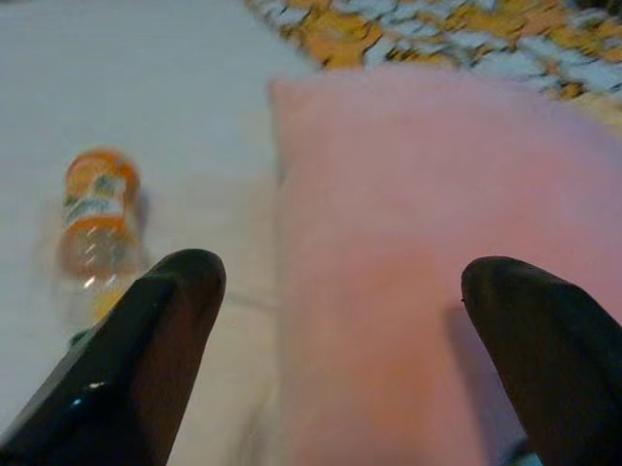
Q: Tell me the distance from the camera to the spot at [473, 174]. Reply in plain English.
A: The spot at [473, 174] sits about 17.2 centimetres away.
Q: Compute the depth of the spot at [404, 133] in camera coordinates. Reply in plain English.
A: Around 20.6 centimetres.
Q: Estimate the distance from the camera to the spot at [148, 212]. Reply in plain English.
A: Approximately 32.7 centimetres.
